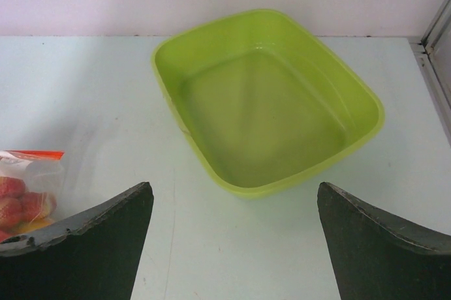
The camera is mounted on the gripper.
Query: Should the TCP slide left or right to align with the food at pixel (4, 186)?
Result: Left.
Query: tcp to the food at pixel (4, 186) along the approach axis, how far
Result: 10.0 centimetres.
